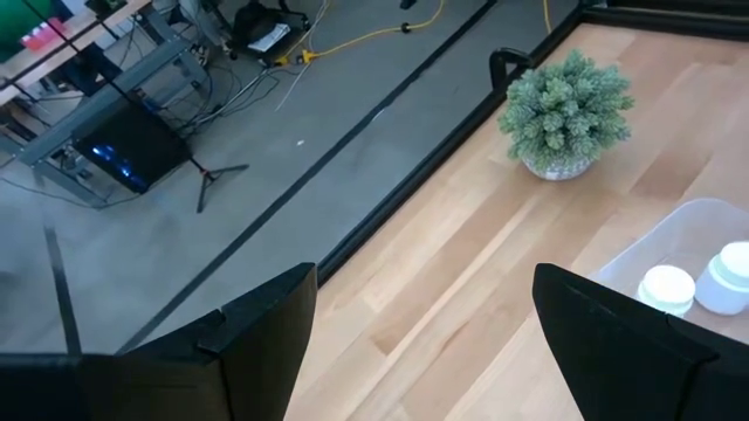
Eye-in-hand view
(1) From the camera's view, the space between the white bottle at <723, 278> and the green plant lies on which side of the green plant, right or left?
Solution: Right.
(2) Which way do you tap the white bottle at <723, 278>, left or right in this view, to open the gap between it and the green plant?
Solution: Right.
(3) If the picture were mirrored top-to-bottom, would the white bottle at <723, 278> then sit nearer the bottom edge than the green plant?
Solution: No.
